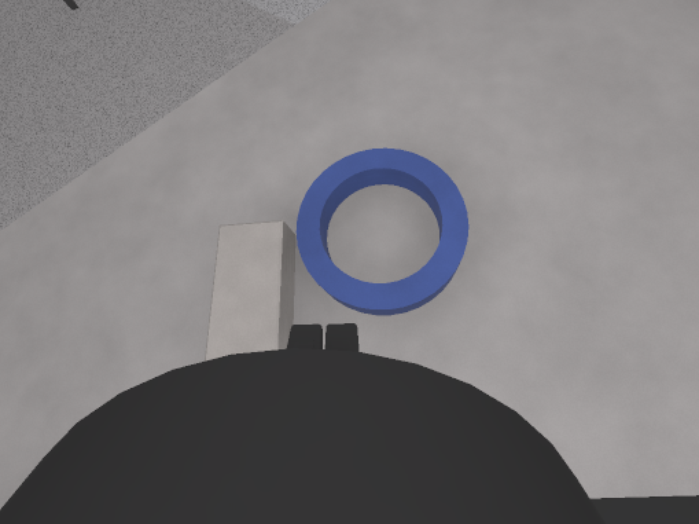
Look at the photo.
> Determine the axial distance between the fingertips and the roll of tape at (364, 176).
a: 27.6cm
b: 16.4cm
b
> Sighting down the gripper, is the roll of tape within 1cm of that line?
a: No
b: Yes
a
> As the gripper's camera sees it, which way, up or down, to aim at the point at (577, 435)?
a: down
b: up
a
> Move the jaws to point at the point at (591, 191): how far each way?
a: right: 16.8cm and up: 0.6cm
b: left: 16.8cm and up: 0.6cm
a
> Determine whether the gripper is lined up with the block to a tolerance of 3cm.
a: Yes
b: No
b
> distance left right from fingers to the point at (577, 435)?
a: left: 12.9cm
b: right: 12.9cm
b
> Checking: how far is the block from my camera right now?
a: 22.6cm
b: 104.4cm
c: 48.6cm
a
